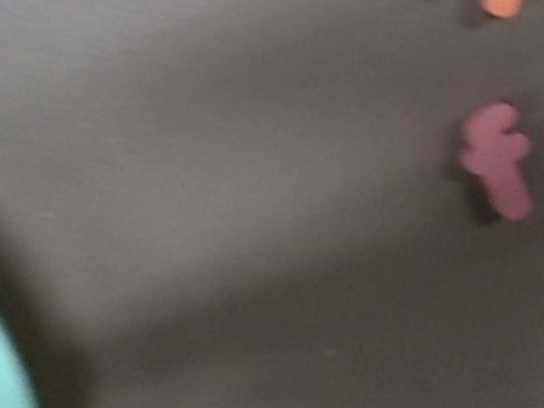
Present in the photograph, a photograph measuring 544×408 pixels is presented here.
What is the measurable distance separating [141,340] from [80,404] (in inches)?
1.14

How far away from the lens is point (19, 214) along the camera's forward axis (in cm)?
22.4

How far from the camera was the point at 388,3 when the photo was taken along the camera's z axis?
8.23 inches

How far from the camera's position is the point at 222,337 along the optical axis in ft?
0.774

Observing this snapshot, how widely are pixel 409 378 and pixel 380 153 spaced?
7.1 centimetres

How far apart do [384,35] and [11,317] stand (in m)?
0.135

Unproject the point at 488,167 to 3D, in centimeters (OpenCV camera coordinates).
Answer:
(5.9, -1.0, 21.5)

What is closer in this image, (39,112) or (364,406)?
(39,112)

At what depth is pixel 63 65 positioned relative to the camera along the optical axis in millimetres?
213

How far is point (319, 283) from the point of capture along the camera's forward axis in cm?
23.1

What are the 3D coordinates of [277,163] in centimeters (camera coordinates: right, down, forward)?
(0.2, -1.1, 22.1)

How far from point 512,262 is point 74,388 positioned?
13.6 centimetres

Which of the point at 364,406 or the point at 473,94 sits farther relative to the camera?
the point at 364,406

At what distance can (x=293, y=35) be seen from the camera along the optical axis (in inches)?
8.33

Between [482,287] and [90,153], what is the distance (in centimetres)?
12.0

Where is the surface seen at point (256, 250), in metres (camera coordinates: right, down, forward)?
(-0.004, 0.013, 0.228)

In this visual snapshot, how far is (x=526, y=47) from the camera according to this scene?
0.696 ft

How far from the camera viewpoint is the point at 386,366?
0.239 m

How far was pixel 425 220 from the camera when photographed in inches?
8.90

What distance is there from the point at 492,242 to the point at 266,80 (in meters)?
0.081

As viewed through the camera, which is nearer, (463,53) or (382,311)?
(463,53)
